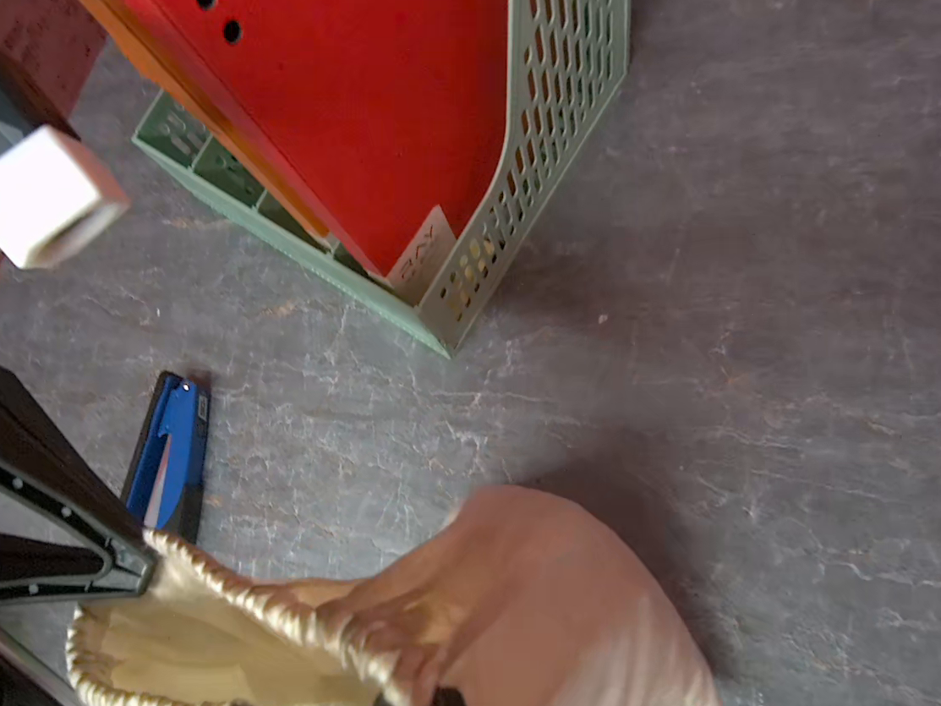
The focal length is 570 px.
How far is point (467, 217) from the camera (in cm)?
40.7
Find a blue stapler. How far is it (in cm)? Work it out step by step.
Pixel: (165, 464)
Endpoints: (134, 451), (204, 460)
Span in pixels = sqrt((204 - 134)^2 + (460 - 451)^2) = 71 px
Real span: about 5.8 cm
Depth = focal length * real span / span in pixels = 570 * 5.8 / 71 = 46.6 cm
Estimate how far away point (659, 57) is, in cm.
44.7
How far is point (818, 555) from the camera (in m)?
0.345
